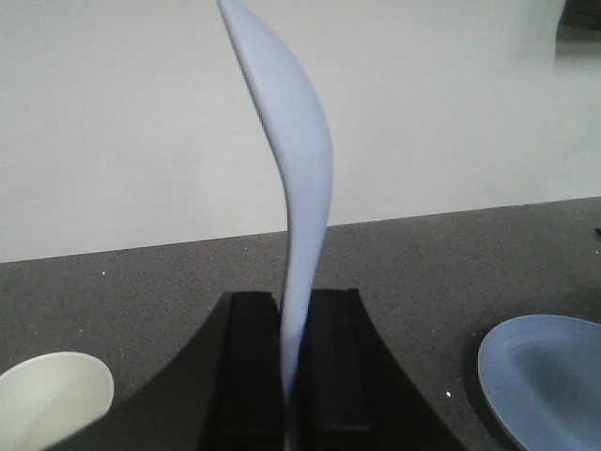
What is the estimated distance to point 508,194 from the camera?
822 millimetres

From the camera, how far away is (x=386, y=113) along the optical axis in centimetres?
68.5

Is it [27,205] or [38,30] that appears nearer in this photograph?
[38,30]

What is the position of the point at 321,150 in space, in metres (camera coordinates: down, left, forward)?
(-0.011, -0.006, 0.090)

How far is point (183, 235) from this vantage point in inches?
27.44

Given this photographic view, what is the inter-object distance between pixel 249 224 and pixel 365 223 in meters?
0.195

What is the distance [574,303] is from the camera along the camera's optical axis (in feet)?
1.994

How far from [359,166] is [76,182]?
402mm

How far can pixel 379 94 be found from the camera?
668mm

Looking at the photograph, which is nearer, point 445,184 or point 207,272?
point 207,272

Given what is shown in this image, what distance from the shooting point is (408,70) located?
2.173ft

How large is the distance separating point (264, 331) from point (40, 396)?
32.8 cm

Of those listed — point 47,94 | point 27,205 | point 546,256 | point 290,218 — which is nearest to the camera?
point 290,218

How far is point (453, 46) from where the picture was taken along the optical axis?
66.1cm

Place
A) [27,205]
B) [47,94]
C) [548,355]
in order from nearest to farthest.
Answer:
[548,355], [47,94], [27,205]

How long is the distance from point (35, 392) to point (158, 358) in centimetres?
17.3

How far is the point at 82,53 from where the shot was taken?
0.546 meters

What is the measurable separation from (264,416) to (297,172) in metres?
0.042

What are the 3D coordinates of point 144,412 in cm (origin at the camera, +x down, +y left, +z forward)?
(2.9, 2.1, 6.7)

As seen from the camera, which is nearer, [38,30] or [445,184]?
[38,30]

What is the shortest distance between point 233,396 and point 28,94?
1.918ft

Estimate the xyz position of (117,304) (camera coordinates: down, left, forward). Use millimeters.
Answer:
(121, 212, 579)

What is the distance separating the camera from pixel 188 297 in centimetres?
59.6
